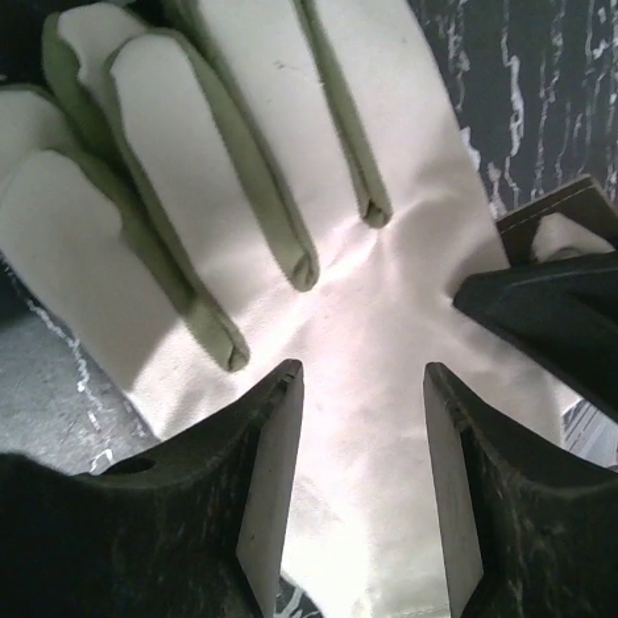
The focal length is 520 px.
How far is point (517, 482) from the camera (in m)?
0.063
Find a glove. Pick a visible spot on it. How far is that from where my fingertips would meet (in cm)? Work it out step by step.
Where the fingertips would meet: pixel (362, 371), depth: about 14.9 cm
Glove: pixel (248, 193), depth: about 13.9 cm
Ahead = object depth - fingertip depth = 13.9 - 14.9 = -1.0 cm
Right of the fingertips: about -3.1 cm
Down from the fingertips: about -4.9 cm
Straight-line distance = sqrt(ahead^2 + right^2 + down^2) = sqrt((-1.0)^2 + (-3.1)^2 + (-4.9)^2) = 5.9 cm
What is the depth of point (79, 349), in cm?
14.7
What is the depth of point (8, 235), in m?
0.107
